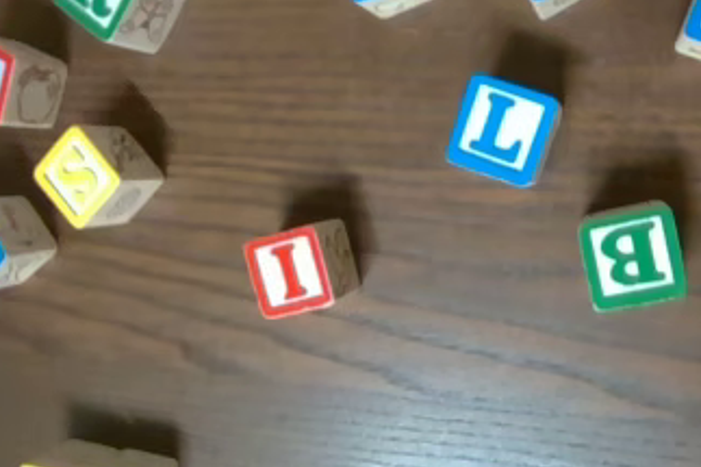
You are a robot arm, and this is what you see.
The green-lettered cube @ (632,248) measures 0.030 m across.
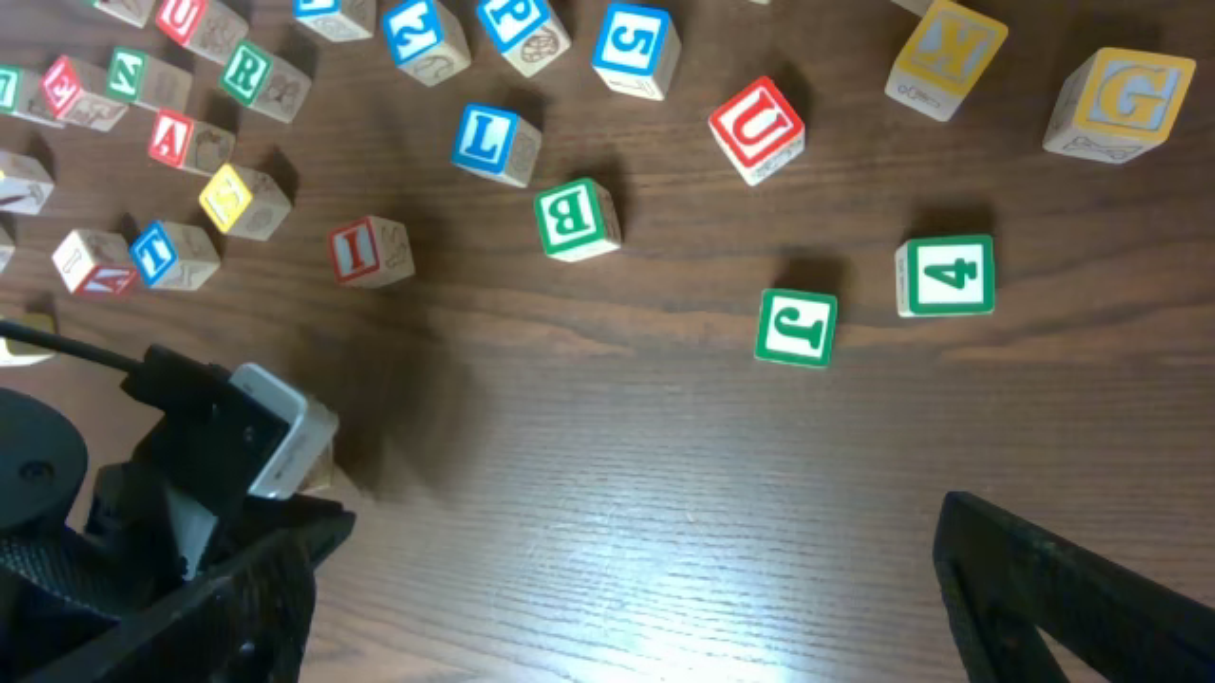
The blue-lettered cube @ (496,150) measures 0.040 m across.
